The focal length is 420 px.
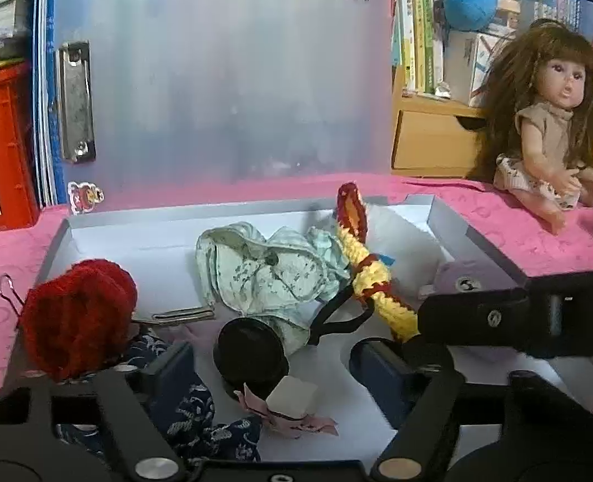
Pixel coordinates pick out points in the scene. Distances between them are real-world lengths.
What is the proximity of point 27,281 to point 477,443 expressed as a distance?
0.979 feet

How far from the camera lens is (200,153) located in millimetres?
362

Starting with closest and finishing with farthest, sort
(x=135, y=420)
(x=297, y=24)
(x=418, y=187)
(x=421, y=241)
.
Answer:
(x=135, y=420), (x=421, y=241), (x=297, y=24), (x=418, y=187)

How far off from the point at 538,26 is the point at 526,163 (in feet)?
0.627

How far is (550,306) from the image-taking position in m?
0.098

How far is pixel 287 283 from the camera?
0.710 feet

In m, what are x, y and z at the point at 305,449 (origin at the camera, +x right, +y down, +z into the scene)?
(0.004, 0.092, 0.167)

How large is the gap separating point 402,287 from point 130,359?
0.509 ft

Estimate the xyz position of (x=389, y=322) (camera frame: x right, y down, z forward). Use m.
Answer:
(0.051, 0.044, 0.222)

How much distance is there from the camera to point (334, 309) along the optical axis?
0.728 ft

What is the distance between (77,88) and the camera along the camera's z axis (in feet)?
0.919

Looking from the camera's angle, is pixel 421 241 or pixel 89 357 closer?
pixel 89 357

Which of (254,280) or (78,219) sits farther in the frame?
(78,219)

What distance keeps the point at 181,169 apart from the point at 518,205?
1.216 ft

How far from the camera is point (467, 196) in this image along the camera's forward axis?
1.425ft

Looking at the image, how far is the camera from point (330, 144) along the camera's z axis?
15.98 inches

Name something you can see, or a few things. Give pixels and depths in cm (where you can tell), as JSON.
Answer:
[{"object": "translucent clipboard", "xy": [221, 87], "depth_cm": 34.7}, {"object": "yellow-red knitted cord", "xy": [371, 276]}, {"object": "navy patterned cloth", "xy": [199, 415], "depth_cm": 14.6}, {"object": "pale green cloth", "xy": [265, 271], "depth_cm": 22.0}, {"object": "shallow white box", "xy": [455, 226], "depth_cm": 31.9}, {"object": "doll", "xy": [549, 120], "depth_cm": 41.2}]

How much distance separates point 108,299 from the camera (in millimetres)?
171
